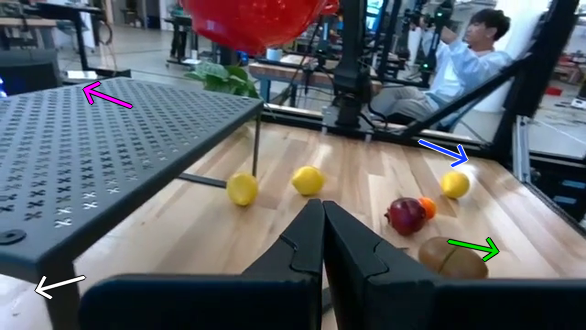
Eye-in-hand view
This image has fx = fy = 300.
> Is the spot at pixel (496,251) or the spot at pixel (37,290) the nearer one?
the spot at pixel (37,290)
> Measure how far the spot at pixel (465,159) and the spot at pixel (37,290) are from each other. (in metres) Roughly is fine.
approximately 0.76 m
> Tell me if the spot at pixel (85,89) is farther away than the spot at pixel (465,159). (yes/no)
no
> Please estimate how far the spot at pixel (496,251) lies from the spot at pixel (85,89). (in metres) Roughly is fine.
approximately 0.56 m
